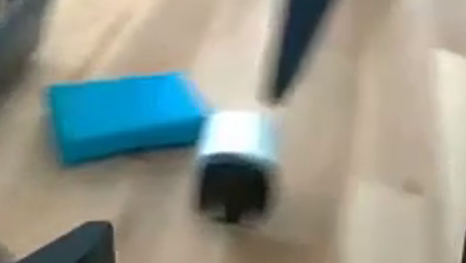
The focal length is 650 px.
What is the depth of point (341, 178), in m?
0.29
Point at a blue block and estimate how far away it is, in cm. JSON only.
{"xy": [118, 116], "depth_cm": 26.7}
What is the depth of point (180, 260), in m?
0.24
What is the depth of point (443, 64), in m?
0.39
